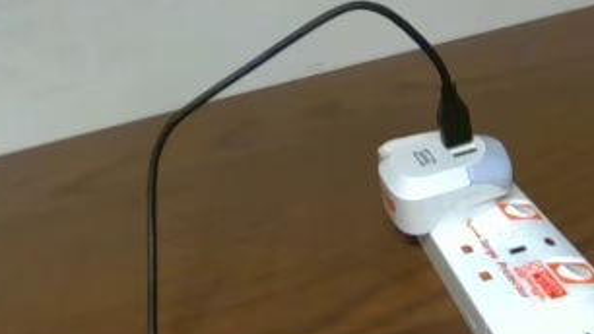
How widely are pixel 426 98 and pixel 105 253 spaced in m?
0.291

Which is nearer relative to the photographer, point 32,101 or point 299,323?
point 299,323

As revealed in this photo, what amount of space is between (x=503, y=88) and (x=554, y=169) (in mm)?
129

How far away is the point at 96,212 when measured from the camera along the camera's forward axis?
0.487 meters

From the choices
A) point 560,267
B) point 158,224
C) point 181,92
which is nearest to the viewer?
point 560,267

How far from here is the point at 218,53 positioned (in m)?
0.607

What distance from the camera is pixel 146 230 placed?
423 millimetres

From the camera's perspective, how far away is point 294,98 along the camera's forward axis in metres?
0.595

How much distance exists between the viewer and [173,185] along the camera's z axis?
49.8cm

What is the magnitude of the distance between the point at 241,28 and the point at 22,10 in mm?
198

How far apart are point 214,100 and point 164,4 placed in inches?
4.12

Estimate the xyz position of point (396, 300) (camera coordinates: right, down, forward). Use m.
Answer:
(0.054, 0.072, 0.344)

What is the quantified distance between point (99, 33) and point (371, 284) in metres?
0.368

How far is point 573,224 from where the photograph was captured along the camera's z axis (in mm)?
372

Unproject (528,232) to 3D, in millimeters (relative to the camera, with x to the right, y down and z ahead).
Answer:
(121, 34, 332)

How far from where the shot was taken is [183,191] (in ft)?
1.606

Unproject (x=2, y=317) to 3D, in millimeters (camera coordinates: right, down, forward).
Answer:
(-189, 97, 397)

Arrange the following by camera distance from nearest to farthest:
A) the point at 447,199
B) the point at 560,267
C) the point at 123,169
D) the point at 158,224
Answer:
the point at 560,267
the point at 447,199
the point at 158,224
the point at 123,169

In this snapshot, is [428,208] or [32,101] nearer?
[428,208]

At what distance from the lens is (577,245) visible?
0.355 metres

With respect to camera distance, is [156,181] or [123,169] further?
[123,169]

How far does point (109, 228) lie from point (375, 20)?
327mm

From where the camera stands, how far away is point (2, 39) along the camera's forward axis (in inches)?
22.28
